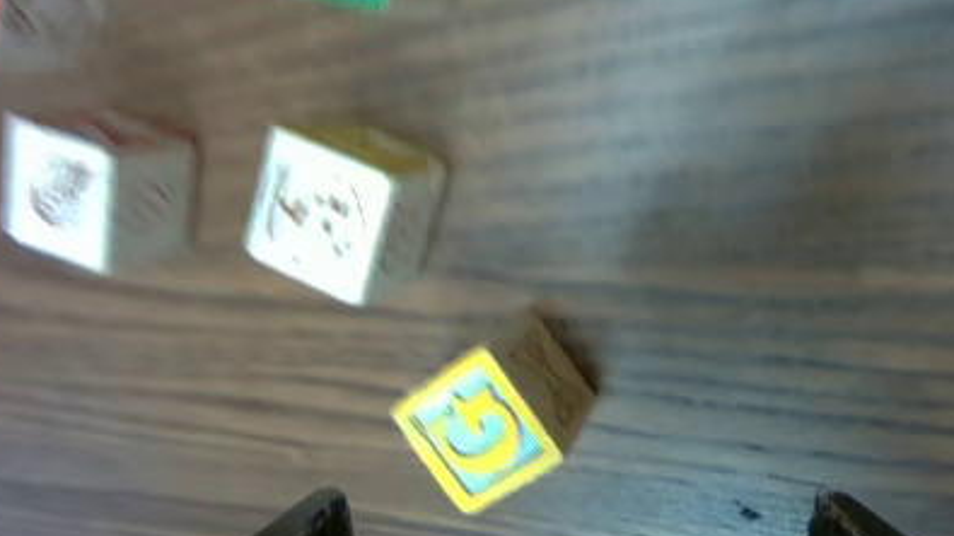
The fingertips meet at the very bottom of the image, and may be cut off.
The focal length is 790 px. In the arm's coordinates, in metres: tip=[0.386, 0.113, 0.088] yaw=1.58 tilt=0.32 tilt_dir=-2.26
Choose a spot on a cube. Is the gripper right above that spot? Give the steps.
Cube: at (493, 418)
Where the gripper would land: (674, 312)
Gap right in the picture: about -0.033 m
Gap up in the picture: about -0.018 m
Picture right, in the arm's axes = (cos(yaw), sin(yaw)) = (cos(1.58), sin(1.58)) = (-0.009, 1.000)
Picture up, in the arm's axes = (-sin(yaw), cos(yaw)) = (-1.000, -0.009)
Move = gap right * picture right + gap up * picture up = -0.033 * (-0.009, 1.000) + (-0.018) * (-1.000, -0.009) = (0.018, -0.033) m
Goal = tip + move = (0.386, 0.113) + (0.018, -0.033) = (0.404, 0.080) m
Length of the move = sqrt(0.018^2 + (-0.033)^2) = 0.038 m
Lined up (within 0.02 m)? 0.038 >= 0.02, so no
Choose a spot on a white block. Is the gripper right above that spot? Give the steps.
White block: at (95, 165)
Where the gripper would land: (674, 312)
Gap right in the picture: about -0.131 m
Gap up in the picture: about 0.032 m
Picture right, in the arm's axes = (cos(yaw), sin(yaw)) = (cos(1.58), sin(1.58)) = (-0.009, 1.000)
Picture up, in the arm's axes = (-sin(yaw), cos(yaw)) = (-1.000, -0.009)
Move = gap right * picture right + gap up * picture up = -0.131 * (-0.009, 1.000) + 0.032 * (-1.000, -0.009) = (-0.031, -0.131) m
Goal = tip + move = (0.386, 0.113) + (-0.031, -0.131) = (0.355, -0.018) m
Length of the move = sqrt((-0.031)^2 + (-0.131)^2) = 0.135 m
Lined up (within 0.02 m)? 0.135 >= 0.02, so no
